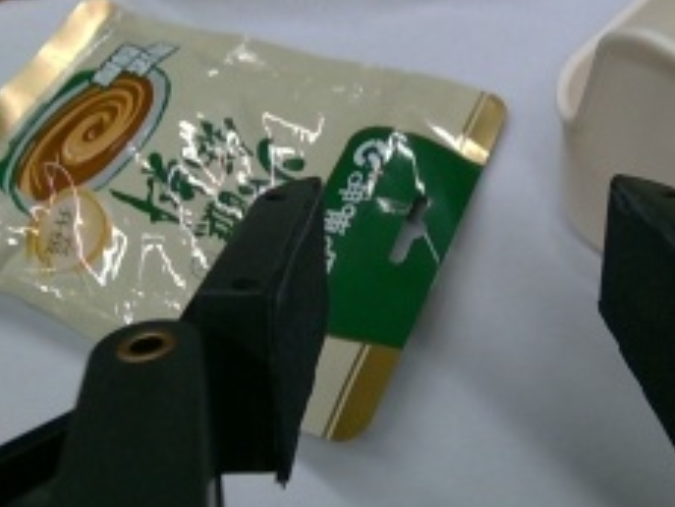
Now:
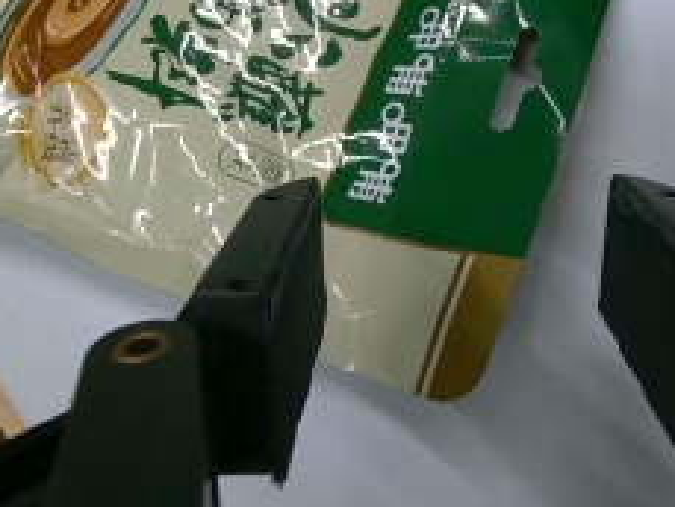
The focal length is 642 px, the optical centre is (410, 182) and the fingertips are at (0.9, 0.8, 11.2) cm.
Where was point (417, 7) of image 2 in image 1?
[346, 170]
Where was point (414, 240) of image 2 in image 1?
[332, 333]
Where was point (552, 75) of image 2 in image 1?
[433, 228]
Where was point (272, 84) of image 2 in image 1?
[236, 212]
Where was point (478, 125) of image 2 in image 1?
[381, 258]
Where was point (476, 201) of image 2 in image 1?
[374, 310]
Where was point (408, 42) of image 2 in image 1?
[338, 195]
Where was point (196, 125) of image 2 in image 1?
[175, 238]
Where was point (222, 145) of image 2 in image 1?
[194, 255]
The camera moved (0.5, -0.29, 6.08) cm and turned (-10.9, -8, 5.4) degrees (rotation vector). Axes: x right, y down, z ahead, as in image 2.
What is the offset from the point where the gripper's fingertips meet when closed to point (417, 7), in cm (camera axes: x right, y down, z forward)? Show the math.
In image 1: (346, 170)
Lens distortion: small
Corrected for the turn = (346, 170) rotated by (10.9, 8, -5.4) degrees = (429, 48)
Shift in y = 48 - 7 = 41 px
Pixels from centre = 48 - 182 = -134 px
Depth = (focal length * move down - pixels from centre * move ahead) / shift = (642 * (-0.29) - (-134) * 6.08) / 41 = (-186.18 - (-814.72)) / 41 = 628.54 / 41 = 15.3 cm
Right of the camera = (x - centre x) * depth / focal length = (417 - 410) * 15.3 / 642 = 0.2 cm
Down from the camera = (y - centre y) * depth / focal length = (7 - 182) * 15.3 / 642 = -4.2 cm
From the fingertips = (right, down, depth) - fingertips = (0.2, -4.2, 15.3) - (0.9, 0.8, 11.2) = (-0.7, -5.0, 4.1) cm
Would the fingertips close on that exact spot? no
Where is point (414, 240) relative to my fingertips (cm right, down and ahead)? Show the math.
In image 1: (332, 333)
Lens distortion: small
Corrected for the turn = (332, 333) rotated by (10.9, 8, -5.4) degrees = (431, 210)
Shift in y = 210 - 240 = -30 px
Pixels from centre = 210 - 182 = 28 px
Depth = (focal length * move down - pixels from centre * move ahead) / shift = (642 * (-0.29) - 28 * 6.08) / (-30) = (-186.18 - 170.24) / (-30) = -356.42 / (-30) = 11.9 cm
Right of the camera = (x - centre x) * depth / focal length = (414 - 410) * 11.9 / 642 = 0.1 cm
Down from the camera = (y - centre y) * depth / focal length = (240 - 182) * 11.9 / 642 = 1.1 cm
From the fingertips = (right, down, depth) - fingertips = (0.1, 1.1, 11.9) - (0.9, 0.8, 11.2) = (-0.8, 0.3, 0.7) cm
Would the fingertips close on that exact spot? maybe
